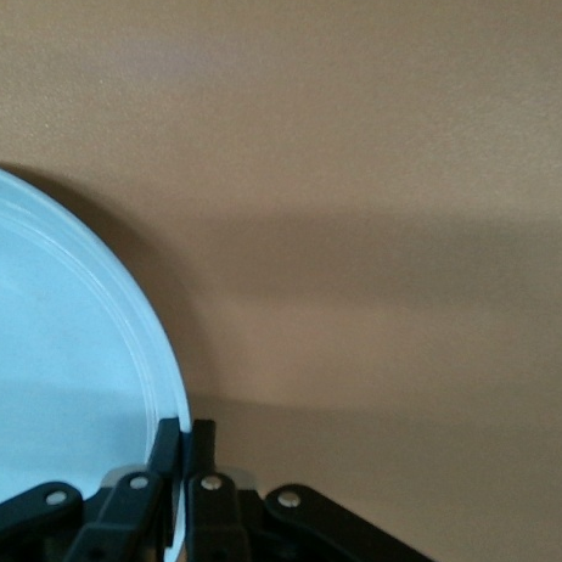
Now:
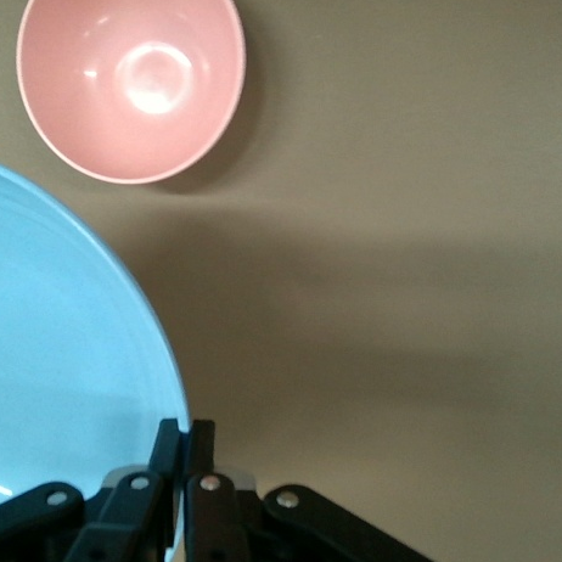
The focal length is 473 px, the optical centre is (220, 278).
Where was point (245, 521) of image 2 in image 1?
on the gripper
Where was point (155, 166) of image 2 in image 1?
out of view
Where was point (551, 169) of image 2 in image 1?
[160, 169]
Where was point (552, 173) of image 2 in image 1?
[163, 176]
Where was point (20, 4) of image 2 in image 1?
out of view
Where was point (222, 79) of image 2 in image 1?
out of view
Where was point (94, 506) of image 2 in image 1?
on the gripper
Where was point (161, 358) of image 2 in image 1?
moved
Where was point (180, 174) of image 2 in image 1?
out of view
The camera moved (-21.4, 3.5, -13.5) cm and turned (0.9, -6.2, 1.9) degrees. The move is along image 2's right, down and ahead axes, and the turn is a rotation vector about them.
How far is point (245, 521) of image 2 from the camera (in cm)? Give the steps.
Match in image 1: it moves with the camera, so can't triangulate
Depth ≈ 10.9 cm
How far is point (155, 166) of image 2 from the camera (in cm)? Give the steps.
Match in image 1: out of view, so can't triangulate
Depth ≈ 29.7 cm
